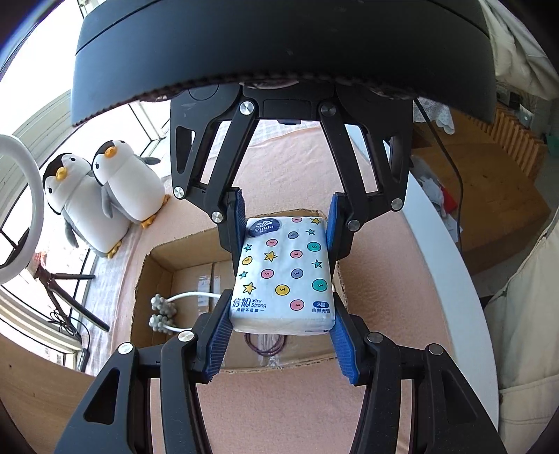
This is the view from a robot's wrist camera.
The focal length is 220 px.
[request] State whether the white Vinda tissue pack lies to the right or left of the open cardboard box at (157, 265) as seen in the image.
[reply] Right.
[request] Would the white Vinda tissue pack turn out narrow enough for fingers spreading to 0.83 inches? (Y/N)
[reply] N.
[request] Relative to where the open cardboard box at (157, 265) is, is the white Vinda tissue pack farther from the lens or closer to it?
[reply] Closer.
